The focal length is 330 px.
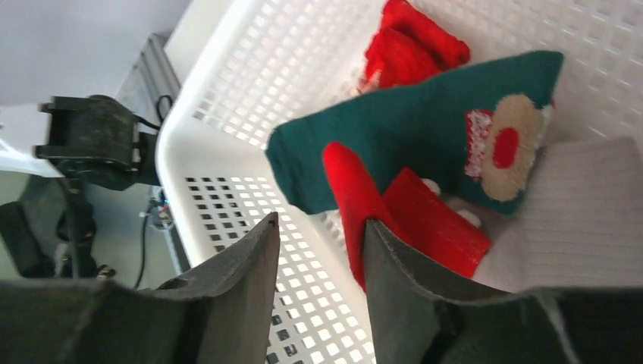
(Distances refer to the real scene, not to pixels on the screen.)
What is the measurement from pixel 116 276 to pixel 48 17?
0.42 m

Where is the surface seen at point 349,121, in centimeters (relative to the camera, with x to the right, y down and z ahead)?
(1.8, -4.3, 23.5)

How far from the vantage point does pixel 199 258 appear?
22.9cm

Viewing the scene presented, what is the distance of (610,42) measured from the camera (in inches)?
5.60

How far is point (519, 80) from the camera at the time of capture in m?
0.17

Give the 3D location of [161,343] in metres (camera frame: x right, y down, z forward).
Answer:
(-0.021, 0.021, 0.042)

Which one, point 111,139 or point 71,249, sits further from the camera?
point 71,249

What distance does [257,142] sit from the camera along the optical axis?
0.32m

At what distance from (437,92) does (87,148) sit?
323 millimetres

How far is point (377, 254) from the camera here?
100mm

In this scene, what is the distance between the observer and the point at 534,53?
0.16m

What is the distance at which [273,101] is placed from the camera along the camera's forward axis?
300 millimetres

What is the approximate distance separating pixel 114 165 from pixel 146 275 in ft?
0.64

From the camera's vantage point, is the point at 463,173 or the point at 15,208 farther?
the point at 15,208

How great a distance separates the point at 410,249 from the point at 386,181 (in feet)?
0.43

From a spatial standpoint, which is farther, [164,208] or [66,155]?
[164,208]

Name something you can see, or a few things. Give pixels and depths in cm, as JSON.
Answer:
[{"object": "teal patterned sock", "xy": [425, 129], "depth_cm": 21.0}, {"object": "red sock", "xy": [356, 197], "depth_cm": 15.1}]

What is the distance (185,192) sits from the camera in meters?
0.26
